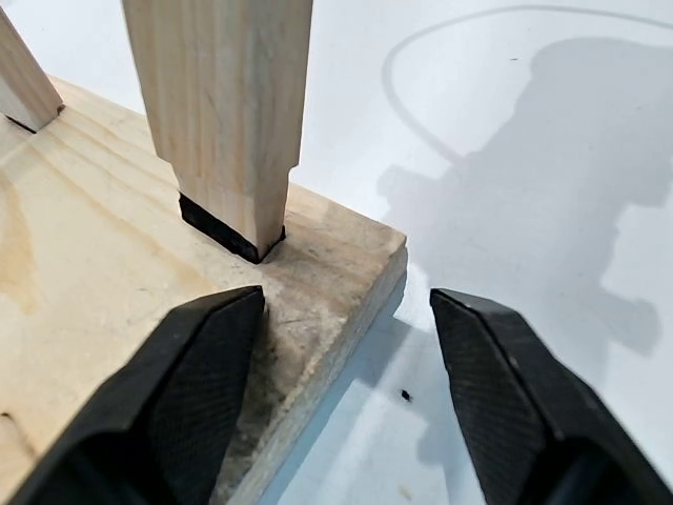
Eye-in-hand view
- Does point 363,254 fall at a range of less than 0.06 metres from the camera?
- No
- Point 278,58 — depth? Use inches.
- It's roughly 2.5 inches from the lens.
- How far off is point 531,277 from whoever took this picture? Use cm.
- Estimated at 11.8 centimetres.
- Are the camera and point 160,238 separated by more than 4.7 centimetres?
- Yes
